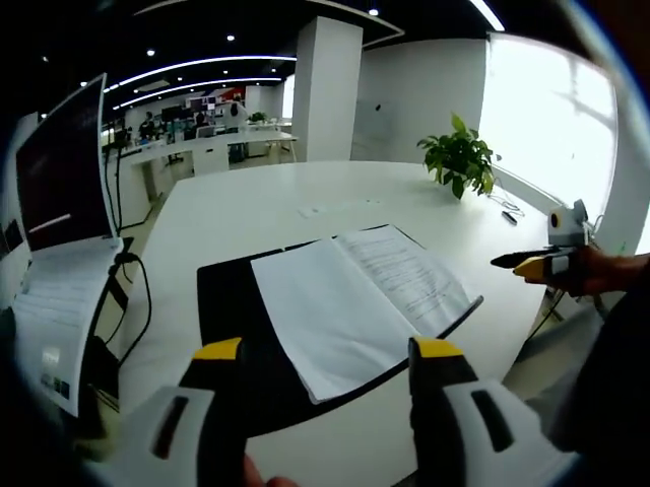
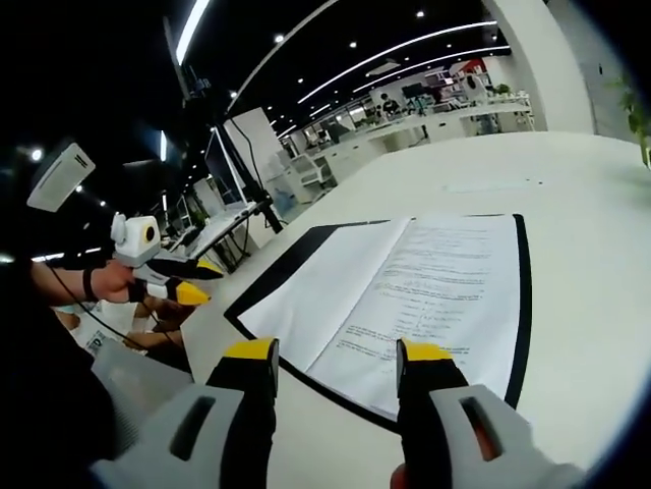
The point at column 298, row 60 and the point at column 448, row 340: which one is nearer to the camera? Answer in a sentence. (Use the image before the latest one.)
That's the point at column 448, row 340.

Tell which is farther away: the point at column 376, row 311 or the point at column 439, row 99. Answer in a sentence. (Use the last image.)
It's the point at column 439, row 99.

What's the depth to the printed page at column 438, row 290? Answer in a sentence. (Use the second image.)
I'd estimate 21.2 cm.

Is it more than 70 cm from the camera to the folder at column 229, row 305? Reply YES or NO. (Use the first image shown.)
NO

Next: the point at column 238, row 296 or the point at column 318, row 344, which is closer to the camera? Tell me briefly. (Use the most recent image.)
The point at column 318, row 344.

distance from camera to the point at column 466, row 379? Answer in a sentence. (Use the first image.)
That's 5.5 cm.

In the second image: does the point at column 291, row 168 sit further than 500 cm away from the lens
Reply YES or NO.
NO

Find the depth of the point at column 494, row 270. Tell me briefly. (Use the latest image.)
Roughly 19.1 cm.

